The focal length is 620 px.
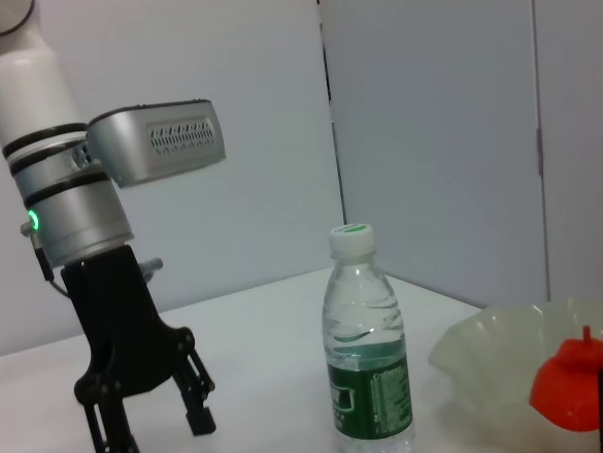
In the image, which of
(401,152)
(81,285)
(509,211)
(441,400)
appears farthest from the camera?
(401,152)

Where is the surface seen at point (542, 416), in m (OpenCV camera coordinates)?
(0.155, 0.122, 0.405)

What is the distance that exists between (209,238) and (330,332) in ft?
1.621

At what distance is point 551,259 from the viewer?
0.632 meters

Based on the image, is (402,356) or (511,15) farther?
(511,15)

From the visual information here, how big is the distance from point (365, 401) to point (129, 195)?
1.744 feet

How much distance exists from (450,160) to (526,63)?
158 millimetres

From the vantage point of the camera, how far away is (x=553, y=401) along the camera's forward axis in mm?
445

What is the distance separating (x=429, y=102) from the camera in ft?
2.439

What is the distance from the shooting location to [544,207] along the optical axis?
24.62 inches

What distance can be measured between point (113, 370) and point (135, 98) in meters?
0.528

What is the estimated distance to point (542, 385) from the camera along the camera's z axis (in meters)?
0.458

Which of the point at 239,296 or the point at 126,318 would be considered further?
the point at 239,296

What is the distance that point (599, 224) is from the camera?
572mm

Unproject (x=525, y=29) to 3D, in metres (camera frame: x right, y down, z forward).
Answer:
(0.212, -0.187, 0.595)

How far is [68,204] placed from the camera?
1.304 ft

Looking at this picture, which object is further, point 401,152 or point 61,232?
point 401,152

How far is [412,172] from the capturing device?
806mm

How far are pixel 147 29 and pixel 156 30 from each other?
0.035 ft

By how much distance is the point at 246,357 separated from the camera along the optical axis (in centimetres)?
69.8

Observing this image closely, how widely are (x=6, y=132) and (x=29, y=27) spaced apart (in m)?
0.072

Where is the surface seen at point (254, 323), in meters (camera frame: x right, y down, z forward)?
(-0.061, 0.125, 0.803)

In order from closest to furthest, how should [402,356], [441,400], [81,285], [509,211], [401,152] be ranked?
[81,285]
[402,356]
[441,400]
[509,211]
[401,152]
